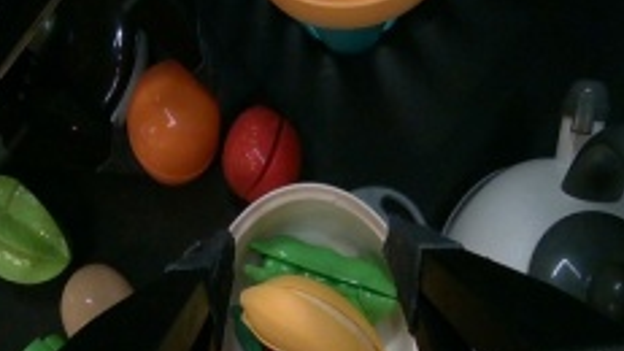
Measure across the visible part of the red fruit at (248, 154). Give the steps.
Actual span ≈ 4.8 cm
Opposite edges: (223, 166), (295, 134)
Apparent span = √((295 - 223)² + (166 - 134)²) = 79 px
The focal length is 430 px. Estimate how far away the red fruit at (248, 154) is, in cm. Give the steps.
Distance = focal length × actual span / apparent span = 430 × 4.8 / 79 = 26.1 cm
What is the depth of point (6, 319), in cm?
30.8
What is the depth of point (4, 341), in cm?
30.5
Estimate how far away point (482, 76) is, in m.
0.27
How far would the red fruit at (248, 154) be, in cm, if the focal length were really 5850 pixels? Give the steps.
Distance = focal length × actual span / apparent span = 5850 × 4.8 / 79 = 355.4 cm
